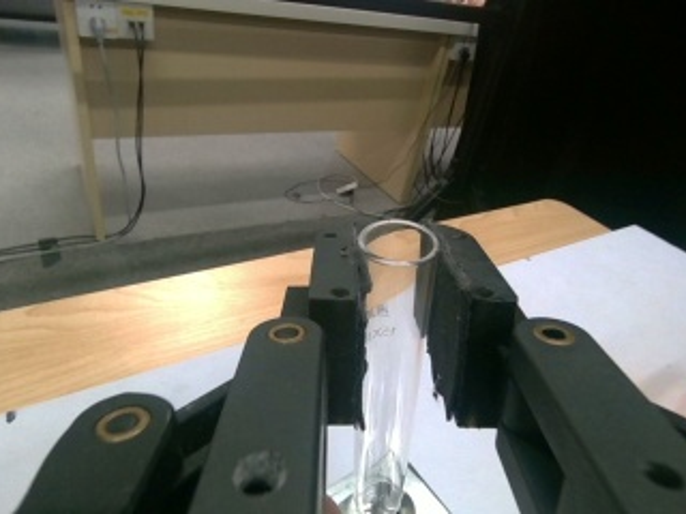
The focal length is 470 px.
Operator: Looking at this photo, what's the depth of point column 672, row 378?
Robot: About 32.8 centimetres.
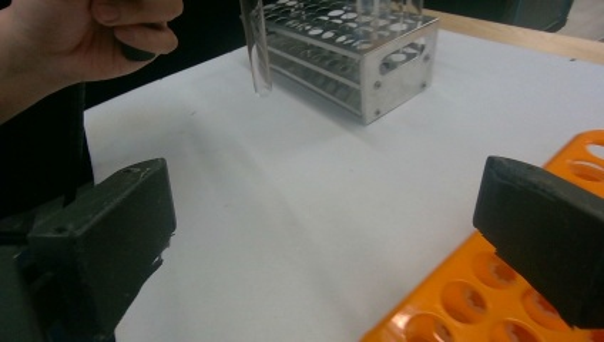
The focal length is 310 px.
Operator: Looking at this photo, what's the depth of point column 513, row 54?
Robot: About 36.2 centimetres.
